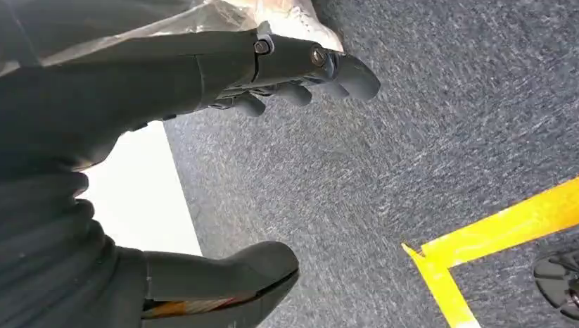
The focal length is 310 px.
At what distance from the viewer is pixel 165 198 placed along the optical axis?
1662mm

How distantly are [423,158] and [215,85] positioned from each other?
523 millimetres

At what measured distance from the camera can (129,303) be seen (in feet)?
0.700

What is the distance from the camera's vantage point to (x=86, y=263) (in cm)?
20.3

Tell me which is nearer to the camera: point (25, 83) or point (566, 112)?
point (25, 83)

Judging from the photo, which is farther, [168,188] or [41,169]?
[168,188]

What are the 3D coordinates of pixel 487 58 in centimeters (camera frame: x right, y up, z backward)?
(35.9, 19.2, -54.9)

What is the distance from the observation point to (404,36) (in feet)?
2.181

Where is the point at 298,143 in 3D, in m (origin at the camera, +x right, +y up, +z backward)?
(0.028, 0.064, -0.952)

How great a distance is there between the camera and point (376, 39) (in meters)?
0.715

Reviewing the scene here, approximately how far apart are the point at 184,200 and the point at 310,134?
3.425 feet

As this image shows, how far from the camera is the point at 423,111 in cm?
64.5

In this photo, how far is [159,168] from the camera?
5.679 feet

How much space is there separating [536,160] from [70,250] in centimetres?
64.1

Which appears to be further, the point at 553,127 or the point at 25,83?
the point at 553,127

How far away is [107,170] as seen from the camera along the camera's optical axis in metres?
1.564

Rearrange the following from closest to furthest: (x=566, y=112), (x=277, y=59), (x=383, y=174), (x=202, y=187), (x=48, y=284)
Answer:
1. (x=48, y=284)
2. (x=277, y=59)
3. (x=566, y=112)
4. (x=383, y=174)
5. (x=202, y=187)

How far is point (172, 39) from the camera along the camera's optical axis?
0.257 meters

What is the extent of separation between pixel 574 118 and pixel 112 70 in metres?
0.621

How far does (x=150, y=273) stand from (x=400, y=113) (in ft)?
1.996

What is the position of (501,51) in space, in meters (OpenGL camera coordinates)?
(0.373, 0.198, -0.533)

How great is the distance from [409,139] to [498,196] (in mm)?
204

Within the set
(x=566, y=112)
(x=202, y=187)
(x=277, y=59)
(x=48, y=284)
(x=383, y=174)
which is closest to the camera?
(x=48, y=284)
